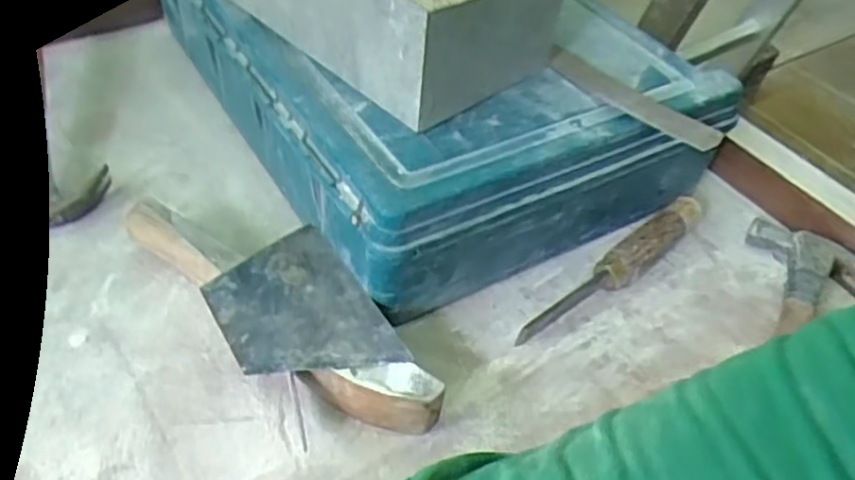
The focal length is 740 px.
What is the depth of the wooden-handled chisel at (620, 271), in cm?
56.6
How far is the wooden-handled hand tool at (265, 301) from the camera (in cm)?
51.0
